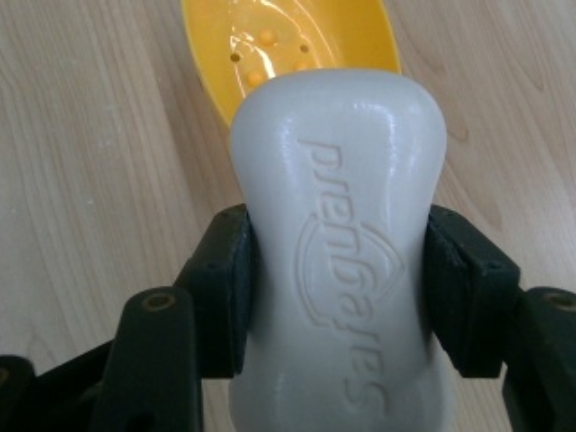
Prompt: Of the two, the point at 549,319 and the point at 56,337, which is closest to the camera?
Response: point at 549,319

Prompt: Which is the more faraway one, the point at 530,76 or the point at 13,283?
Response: point at 530,76

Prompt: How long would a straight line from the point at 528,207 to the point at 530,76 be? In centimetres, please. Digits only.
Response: 8.0

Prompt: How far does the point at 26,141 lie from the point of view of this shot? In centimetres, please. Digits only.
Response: 17.2

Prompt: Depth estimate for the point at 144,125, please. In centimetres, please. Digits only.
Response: 18.2

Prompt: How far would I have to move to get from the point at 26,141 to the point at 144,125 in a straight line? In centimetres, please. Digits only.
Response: 4.9

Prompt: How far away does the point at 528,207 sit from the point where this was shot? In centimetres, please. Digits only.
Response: 20.8

